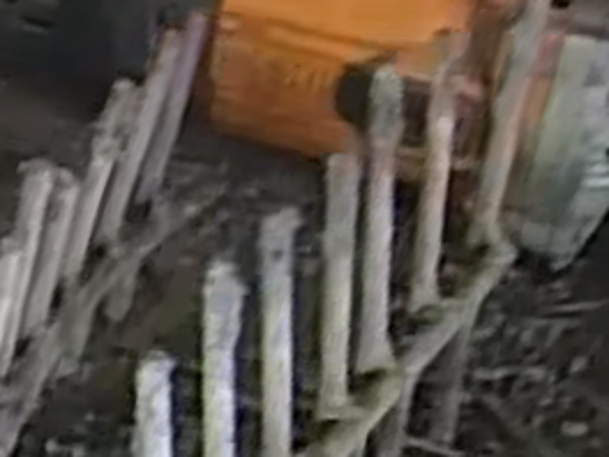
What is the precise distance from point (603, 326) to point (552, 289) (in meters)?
0.019

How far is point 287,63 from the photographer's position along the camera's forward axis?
476mm

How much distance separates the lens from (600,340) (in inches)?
18.23

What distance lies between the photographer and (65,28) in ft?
1.652

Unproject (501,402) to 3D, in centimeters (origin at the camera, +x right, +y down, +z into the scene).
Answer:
(5.0, 4.5, 43.7)

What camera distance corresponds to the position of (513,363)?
449mm

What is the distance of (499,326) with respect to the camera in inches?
18.01

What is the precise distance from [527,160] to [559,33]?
0.035 metres

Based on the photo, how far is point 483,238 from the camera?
395 millimetres

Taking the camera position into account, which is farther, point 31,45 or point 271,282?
point 31,45

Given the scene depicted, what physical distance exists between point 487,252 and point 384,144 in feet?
0.213

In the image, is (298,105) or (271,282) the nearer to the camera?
(271,282)

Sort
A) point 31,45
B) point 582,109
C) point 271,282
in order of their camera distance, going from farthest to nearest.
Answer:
point 31,45 > point 582,109 > point 271,282

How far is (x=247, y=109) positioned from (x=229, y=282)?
204 millimetres

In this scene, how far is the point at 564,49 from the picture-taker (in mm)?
448

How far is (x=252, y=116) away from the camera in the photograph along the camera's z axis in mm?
490

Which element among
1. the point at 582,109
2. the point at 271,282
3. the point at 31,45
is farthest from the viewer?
the point at 31,45

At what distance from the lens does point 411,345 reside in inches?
14.30

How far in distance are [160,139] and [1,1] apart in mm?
113

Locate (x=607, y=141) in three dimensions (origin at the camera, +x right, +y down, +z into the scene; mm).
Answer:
(80, -23, 451)

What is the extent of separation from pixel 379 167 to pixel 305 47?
140 mm

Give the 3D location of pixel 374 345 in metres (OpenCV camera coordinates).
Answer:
(0.015, 0.025, 0.360)
